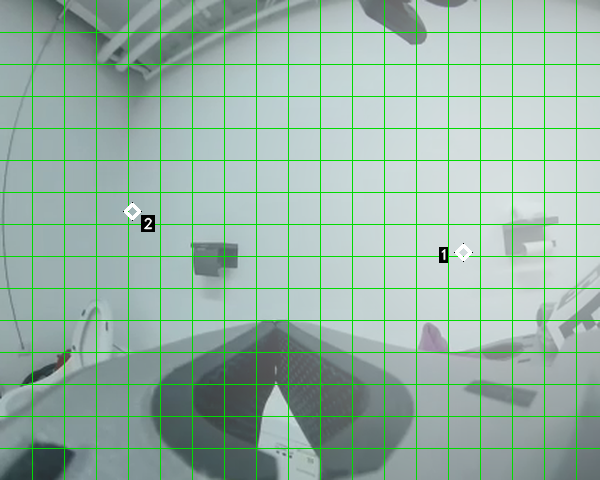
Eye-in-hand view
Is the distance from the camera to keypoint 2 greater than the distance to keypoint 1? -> yes
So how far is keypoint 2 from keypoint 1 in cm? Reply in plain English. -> That's roughly 171.6 cm.
